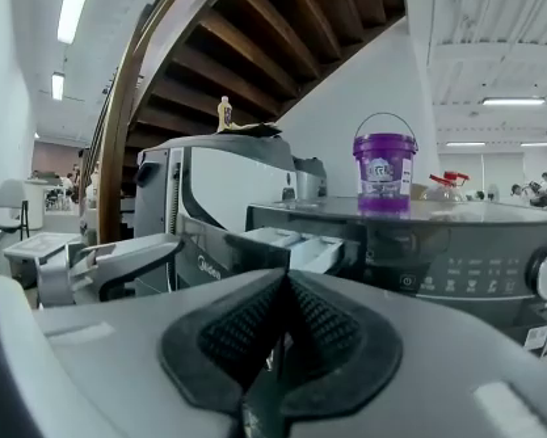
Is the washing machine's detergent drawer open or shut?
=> It is open.
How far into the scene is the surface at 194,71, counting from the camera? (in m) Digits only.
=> 1.03
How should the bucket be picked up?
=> Grasp the thin wire handle arching over its top and lift it straight up, keeping it level.
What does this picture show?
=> A wide-angle view past dark gripper fingers shows washing machines with a pulled-out detergent drawer, a purple bucket on top, and a wooden staircase behind.
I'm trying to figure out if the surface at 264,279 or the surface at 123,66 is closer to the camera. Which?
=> surface at 264,279
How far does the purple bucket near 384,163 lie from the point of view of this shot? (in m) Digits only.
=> 0.40
